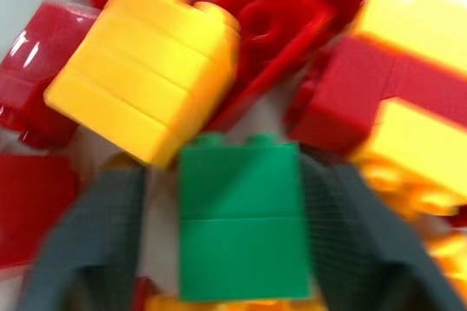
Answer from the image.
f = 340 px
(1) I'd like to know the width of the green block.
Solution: About 3 cm
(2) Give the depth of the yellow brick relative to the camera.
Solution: About 8 cm
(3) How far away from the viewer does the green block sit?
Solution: About 8 cm
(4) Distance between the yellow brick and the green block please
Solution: About 4 cm
